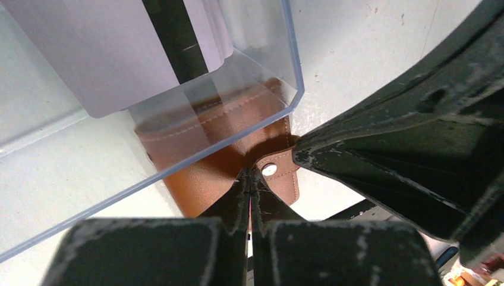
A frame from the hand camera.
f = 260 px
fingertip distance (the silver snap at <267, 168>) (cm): 1.1
